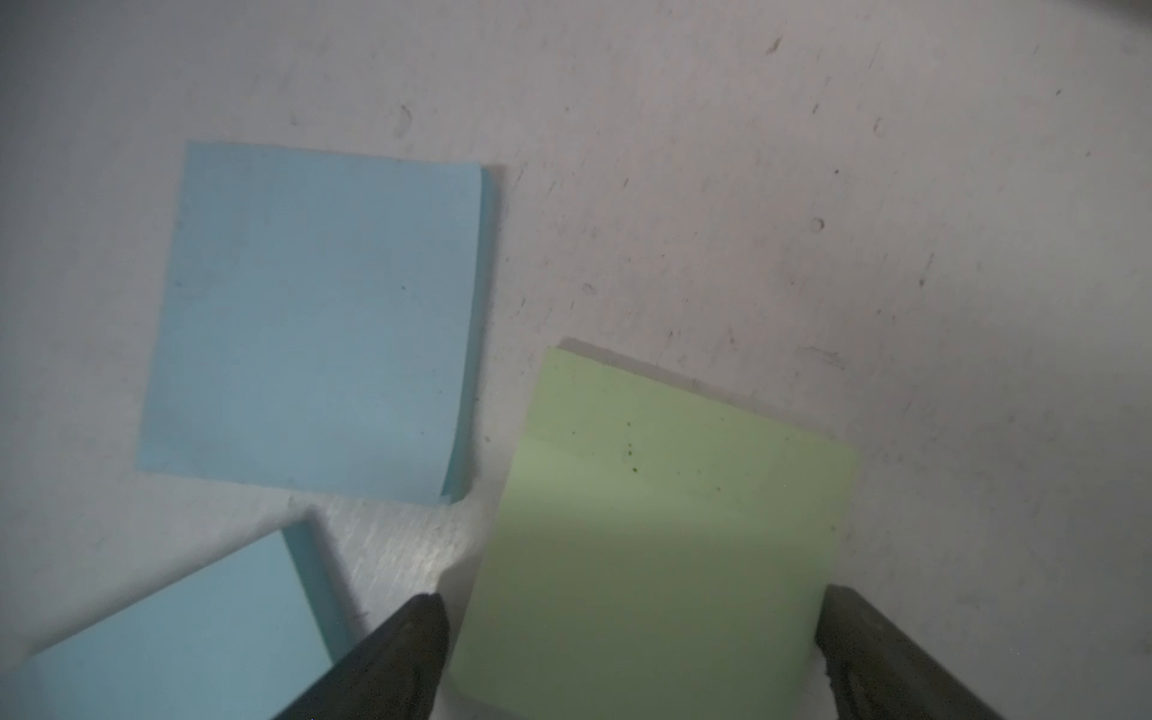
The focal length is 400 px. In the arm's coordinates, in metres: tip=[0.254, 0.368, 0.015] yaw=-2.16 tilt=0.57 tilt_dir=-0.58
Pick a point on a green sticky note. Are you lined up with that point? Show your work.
Green sticky note: pixel (662, 553)
Where the gripper would land: (607, 604)
Offset right in the image ≈ 0.013 m
Offset up in the image ≈ 0.011 m
Image right, in the arm's axes = (cos(yaw), sin(yaw)) = (cos(-2.16), sin(-2.16)) = (-0.556, -0.831)
Image up, in the arm's axes = (-sin(yaw), cos(yaw)) = (0.831, -0.556)
Move = offset right × image right + offset up × image up = 0.013 × (-0.556, -0.831) + 0.011 × (0.831, -0.556) = (0.002, -0.017) m
Goal = tip + move = (0.254, 0.368) + (0.002, -0.017) = (0.256, 0.351) m
Length of the move = √(0.002² + (-0.017)²) = 0.017 m
Lined up (within 0.02 m)? 0.017 < 0.02, so yes
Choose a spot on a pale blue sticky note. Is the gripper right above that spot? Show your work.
Pale blue sticky note: pixel (314, 381)
Where the gripper would land: (607, 604)
Offset right in the image ≈ -0.075 m
Offset up in the image ≈ 0.049 m
Image right, in the arm's axes = (cos(yaw), sin(yaw)) = (cos(-2.16), sin(-2.16)) = (-0.556, -0.831)
Image up, in the arm's axes = (-sin(yaw), cos(yaw)) = (0.831, -0.556)
Move = offset right × image right + offset up × image up = -0.075 × (-0.556, -0.831) + 0.049 × (0.831, -0.556) = (0.082, 0.035) m
Goal = tip + move = (0.254, 0.368) + (0.082, 0.035) = (0.336, 0.403) m
Length of the move = √(0.082² + 0.035²) = 0.089 m
Lined up (within 0.02 m)? 0.089 ≥ 0.02, so no
